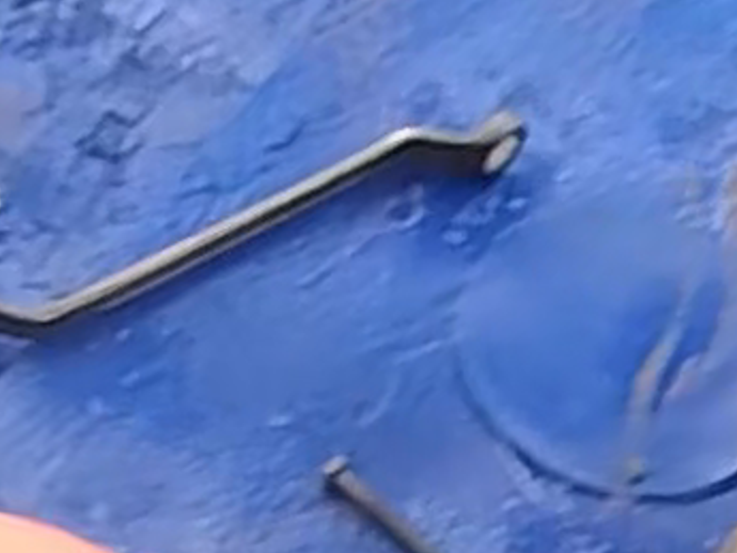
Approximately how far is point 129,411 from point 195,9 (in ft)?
0.90

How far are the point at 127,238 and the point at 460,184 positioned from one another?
0.17 metres

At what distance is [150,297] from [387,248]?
0.12 meters

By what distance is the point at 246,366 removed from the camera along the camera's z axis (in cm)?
73.7

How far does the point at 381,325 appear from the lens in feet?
2.48

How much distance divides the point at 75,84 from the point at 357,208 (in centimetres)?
18.9

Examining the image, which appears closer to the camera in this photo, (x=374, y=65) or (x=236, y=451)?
(x=236, y=451)

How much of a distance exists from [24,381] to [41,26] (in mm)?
247

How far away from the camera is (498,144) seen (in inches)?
31.31

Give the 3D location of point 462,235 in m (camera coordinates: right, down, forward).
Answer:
(0.047, -0.020, 0.791)

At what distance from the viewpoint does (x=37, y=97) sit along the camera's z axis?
860mm

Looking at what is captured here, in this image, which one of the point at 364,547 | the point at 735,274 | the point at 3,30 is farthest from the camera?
the point at 3,30

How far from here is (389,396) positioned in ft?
2.42

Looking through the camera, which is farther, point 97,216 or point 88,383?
point 97,216

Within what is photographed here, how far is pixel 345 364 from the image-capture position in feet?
2.44

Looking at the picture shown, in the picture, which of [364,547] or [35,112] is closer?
[364,547]

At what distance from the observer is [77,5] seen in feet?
2.94

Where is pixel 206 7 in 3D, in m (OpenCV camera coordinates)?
(-0.093, -0.153, 0.896)

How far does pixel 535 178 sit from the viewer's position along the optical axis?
2.695ft

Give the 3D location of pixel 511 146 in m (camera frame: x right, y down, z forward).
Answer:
(0.073, -0.066, 0.805)

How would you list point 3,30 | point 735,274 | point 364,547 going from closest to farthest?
point 364,547, point 735,274, point 3,30

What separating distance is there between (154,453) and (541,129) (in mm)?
277

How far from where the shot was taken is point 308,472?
2.324 ft
